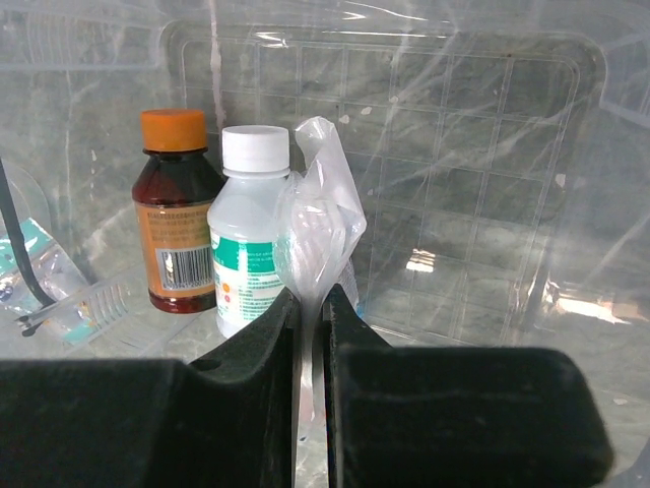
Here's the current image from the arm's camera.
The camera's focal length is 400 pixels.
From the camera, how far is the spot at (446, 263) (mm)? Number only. 188
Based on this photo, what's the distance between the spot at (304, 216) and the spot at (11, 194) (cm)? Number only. 27.6
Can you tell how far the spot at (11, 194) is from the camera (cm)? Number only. 30.2
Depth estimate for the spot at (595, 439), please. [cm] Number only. 3.0
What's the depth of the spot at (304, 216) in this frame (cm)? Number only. 15.9
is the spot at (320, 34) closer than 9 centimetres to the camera No.
